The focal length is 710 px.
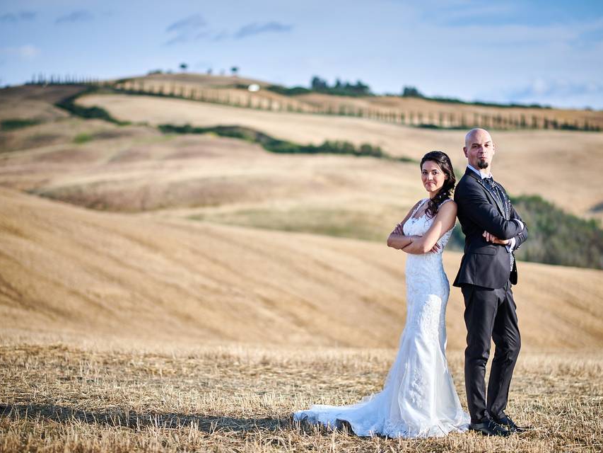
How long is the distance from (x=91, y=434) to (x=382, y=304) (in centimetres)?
2411

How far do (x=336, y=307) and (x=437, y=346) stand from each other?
2185cm

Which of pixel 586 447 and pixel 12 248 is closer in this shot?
pixel 586 447

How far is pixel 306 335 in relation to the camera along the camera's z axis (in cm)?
2675

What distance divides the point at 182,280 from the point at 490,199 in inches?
889

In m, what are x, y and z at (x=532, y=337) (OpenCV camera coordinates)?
(9.56, 4.57, 29.36)

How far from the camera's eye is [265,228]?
4897 cm

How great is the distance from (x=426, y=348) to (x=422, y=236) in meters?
1.27

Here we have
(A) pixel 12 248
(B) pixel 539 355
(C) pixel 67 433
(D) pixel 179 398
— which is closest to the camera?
(C) pixel 67 433

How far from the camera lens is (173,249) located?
3256 centimetres

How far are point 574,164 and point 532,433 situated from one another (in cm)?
7654

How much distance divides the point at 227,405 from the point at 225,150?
64901mm

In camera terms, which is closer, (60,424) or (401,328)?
(60,424)

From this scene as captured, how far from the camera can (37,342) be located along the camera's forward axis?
15200mm

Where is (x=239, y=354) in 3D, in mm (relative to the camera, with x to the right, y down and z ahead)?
(-1286, 2683, 14851)

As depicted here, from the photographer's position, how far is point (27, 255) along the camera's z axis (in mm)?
28213

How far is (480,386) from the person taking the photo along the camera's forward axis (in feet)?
26.3

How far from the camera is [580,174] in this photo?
75.6 metres

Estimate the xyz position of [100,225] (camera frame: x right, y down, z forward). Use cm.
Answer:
(-952, -5, 3356)

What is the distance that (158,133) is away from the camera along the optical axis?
79930 mm

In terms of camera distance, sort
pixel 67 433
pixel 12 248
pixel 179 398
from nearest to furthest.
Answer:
pixel 67 433 → pixel 179 398 → pixel 12 248

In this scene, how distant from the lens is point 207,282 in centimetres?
2989

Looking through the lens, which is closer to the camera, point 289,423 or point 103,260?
point 289,423
